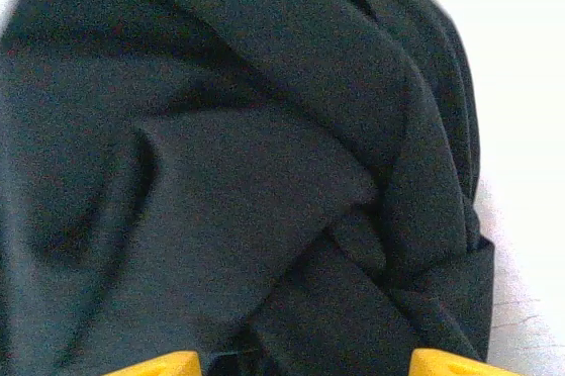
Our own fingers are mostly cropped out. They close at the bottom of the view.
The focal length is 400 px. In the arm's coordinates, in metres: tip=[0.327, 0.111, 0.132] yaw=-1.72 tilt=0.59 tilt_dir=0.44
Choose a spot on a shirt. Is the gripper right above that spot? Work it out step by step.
Shirt: pixel (344, 331)
Going straight down, the gripper lands at: (348, 328)
Gap right in the image ≈ -0.002 m
Gap up in the image ≈ 0.000 m
Image right, in the arm's axes = (cos(yaw), sin(yaw)) = (cos(-1.72), sin(-1.72)) = (-0.149, -0.989)
Image up, in the arm's axes = (-sin(yaw), cos(yaw)) = (0.989, -0.149)
Move = gap right × image right + gap up × image up = -0.002 × (-0.149, -0.989) + 0.000 × (0.989, -0.149) = (0.000, 0.002) m
New position = tip + move = (0.327, 0.111) + (0.000, 0.002) = (0.327, 0.113) m
Distance to move = √(0.000² + 0.002²) = 0.002 m
Lined up (within 0.02 m)? 0.002 < 0.02, so yes
